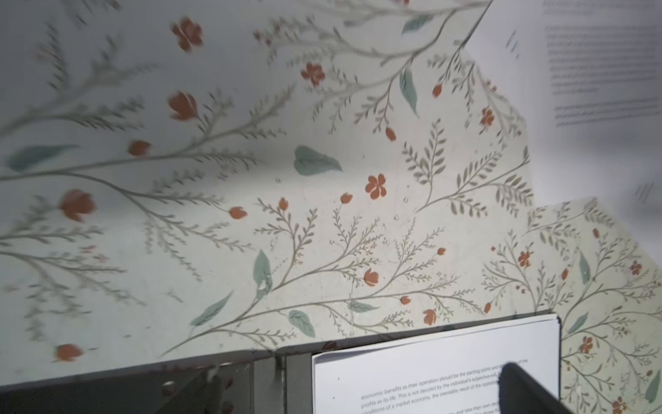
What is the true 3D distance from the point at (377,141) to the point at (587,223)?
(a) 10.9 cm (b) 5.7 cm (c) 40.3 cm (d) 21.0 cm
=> (d) 21.0 cm
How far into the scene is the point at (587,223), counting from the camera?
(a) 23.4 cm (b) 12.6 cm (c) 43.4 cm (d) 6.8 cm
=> (a) 23.4 cm
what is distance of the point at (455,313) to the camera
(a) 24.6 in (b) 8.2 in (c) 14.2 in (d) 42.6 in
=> (b) 8.2 in
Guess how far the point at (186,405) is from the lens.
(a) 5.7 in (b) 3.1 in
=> (b) 3.1 in
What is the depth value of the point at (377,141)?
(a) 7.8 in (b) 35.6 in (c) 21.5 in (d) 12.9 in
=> (a) 7.8 in
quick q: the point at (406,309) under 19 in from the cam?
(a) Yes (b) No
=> (a) Yes
